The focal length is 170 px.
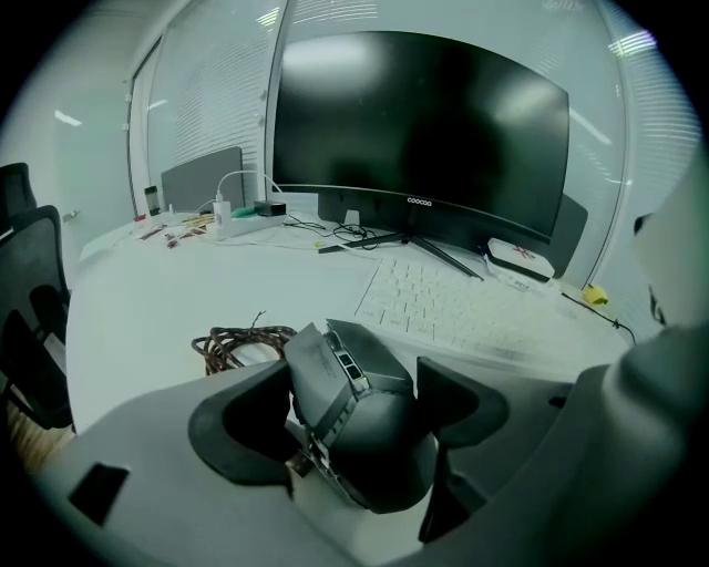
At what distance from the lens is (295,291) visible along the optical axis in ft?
0.67

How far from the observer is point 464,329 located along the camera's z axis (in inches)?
5.45

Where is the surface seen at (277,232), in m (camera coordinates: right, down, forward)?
(-0.191, -0.123, 0.387)

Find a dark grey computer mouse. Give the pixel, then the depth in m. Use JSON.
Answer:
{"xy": [356, 426], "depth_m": 0.067}

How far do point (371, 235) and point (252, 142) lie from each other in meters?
0.53

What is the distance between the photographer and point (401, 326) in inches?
5.51

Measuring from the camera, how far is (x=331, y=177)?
286mm

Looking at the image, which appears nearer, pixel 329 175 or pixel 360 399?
pixel 360 399

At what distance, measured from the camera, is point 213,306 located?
16.2 centimetres

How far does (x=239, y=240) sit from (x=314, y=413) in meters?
0.38

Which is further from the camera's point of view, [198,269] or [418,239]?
[418,239]

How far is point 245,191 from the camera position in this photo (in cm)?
51.3

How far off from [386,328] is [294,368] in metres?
0.08

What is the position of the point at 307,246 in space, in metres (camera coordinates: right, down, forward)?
(-0.094, -0.071, 0.327)

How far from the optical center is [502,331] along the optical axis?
0.454 feet

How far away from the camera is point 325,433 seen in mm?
69

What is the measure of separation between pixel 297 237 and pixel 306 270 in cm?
15.3

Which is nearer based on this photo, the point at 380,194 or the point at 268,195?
the point at 380,194
